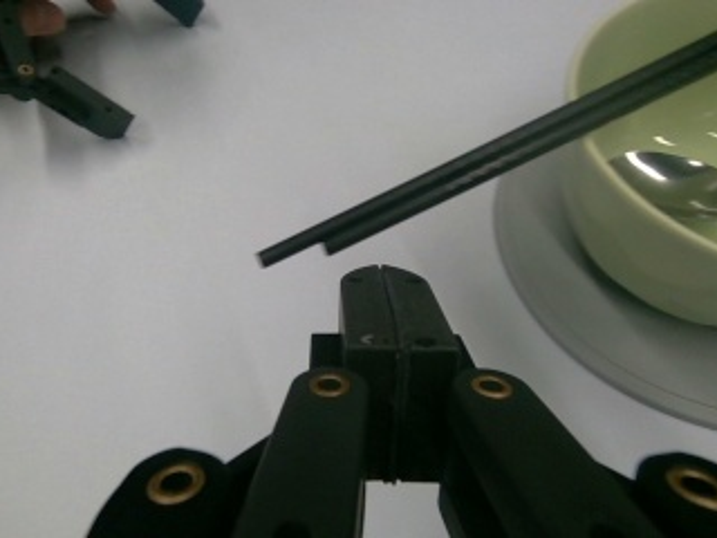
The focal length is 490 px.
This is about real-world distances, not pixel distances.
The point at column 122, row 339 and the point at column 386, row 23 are 22.2 cm apart.
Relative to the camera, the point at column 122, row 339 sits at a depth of 19.0 cm.
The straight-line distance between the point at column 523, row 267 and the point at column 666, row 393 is 6.2 cm.
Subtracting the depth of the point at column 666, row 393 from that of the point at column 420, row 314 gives -8.2 cm.
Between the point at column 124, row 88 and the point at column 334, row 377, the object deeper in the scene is the point at column 124, row 88.
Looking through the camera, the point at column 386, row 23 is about 28.1 cm away.
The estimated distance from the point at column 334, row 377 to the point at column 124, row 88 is 26.5 cm.
